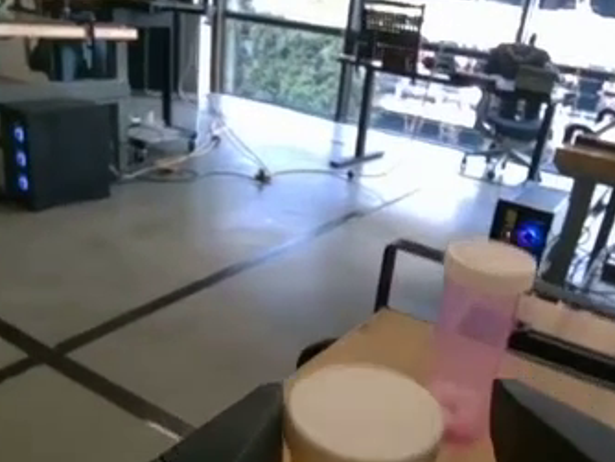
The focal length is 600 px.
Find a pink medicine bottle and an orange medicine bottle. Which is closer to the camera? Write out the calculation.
Pink medicine bottle: pixel (487, 267), depth ~ 16.9 cm
Orange medicine bottle: pixel (365, 424), depth ~ 9.5 cm
Depths: 9.5 < 16.9
Answer: orange medicine bottle
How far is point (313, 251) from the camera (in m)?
2.848
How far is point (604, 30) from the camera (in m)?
3.508
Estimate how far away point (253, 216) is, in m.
3.171
